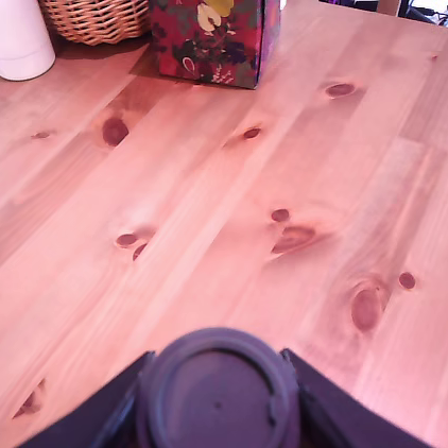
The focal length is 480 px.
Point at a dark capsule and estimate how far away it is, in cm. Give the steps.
Pixel: (218, 413)
Endpoints: (137, 417), (296, 417)
Size in the image = 296 - 137 = 159 px
Real size ≈ 3.2 cm
Depth = focal length × real size / size in the image = 480 × 3.2 / 159 = 9.7 cm
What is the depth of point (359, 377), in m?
0.309
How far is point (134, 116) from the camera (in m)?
0.482
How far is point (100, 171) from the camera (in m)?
0.439
